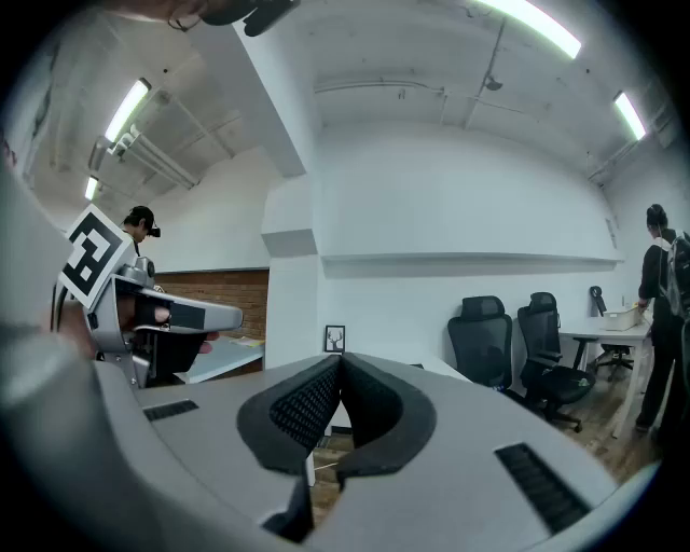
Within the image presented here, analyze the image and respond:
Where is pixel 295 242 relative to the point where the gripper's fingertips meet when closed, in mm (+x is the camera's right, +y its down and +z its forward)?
(-339, -277, 1025)

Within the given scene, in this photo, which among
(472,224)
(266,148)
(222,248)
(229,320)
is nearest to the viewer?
(229,320)

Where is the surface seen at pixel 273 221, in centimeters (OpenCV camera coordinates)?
(-52.3, -38.2, 111.8)

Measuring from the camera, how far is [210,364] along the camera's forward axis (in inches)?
26.77

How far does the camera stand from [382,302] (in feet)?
4.019

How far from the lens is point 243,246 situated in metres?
1.373

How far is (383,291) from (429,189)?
3.115 ft

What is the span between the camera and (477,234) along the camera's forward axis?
3.470ft

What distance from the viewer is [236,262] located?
4.423ft

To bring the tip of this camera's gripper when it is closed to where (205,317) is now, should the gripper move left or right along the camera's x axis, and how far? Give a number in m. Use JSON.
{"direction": "left", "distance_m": 0.108}

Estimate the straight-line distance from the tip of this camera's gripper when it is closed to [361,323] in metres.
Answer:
1.163

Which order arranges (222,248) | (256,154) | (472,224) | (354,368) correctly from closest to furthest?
(354,368), (472,224), (222,248), (256,154)

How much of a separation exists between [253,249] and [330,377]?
1515 mm

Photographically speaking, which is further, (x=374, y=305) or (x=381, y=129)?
(x=381, y=129)

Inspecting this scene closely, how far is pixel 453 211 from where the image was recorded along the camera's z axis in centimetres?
112.3

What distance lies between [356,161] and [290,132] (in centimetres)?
69.4

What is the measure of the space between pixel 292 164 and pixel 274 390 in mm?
1402

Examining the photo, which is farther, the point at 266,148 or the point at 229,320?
the point at 266,148

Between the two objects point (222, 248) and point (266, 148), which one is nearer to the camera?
point (266, 148)

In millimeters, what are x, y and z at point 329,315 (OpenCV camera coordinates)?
(-117, 333, 1259)

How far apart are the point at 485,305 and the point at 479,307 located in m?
0.057

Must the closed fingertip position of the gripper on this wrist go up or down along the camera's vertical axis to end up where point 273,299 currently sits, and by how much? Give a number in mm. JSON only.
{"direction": "down", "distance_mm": 142}

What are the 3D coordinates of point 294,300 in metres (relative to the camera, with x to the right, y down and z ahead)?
(-0.354, 0.194, 1.132)

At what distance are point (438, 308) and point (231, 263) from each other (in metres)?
1.844

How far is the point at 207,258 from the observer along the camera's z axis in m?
1.420

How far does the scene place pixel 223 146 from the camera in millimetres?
1588

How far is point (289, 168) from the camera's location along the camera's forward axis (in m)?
1.127
